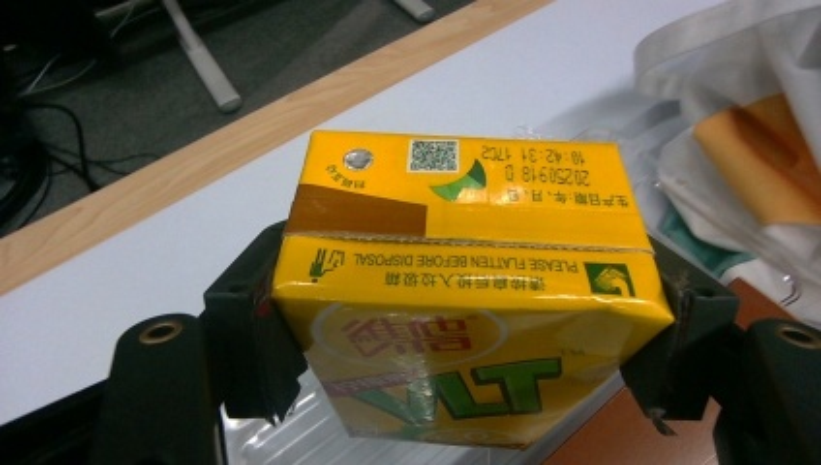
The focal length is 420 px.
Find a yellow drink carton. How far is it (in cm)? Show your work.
Pixel: (465, 291)
Opposite edges: (272, 282), (667, 301)
Size in the image = √((667 − 272)² + (301 − 282)²) = 395 px
True size ≈ 6.7 cm
Depth = focal length × true size / size in the image = 420 × 6.7 / 395 = 7.1 cm
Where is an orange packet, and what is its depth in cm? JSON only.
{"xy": [756, 154], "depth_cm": 23.2}
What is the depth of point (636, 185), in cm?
30.2
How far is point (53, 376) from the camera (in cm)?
25.5
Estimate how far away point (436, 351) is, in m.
0.084
